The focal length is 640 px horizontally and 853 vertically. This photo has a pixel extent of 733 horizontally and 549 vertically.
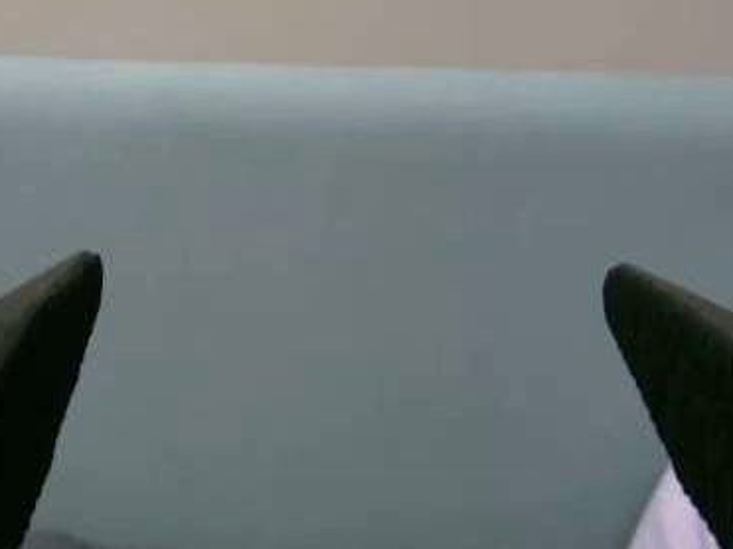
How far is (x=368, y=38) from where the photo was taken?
672 millimetres

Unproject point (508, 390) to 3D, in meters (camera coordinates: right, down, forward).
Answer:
(0.141, 0.087, 0.661)

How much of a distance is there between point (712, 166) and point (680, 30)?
0.377 feet

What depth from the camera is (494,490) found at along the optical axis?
677 mm

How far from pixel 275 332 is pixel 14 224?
0.901 feet

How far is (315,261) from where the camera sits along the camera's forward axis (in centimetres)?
62.5

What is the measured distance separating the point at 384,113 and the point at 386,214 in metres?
0.07

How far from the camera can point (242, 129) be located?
600mm

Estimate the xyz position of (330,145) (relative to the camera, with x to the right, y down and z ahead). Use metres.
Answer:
(-0.035, -0.091, 0.606)

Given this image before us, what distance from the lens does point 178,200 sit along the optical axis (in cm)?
60.8

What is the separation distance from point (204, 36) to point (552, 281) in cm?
40.2

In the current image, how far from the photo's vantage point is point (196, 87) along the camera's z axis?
23.47 inches

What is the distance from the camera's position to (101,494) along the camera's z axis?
66.6 centimetres

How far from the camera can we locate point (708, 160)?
631 mm

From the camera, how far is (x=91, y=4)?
25.71 inches

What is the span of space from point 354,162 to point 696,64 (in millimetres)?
359

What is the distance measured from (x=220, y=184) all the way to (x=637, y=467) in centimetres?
47.3

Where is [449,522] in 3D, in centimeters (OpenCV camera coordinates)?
(8.5, 19.6, 68.6)
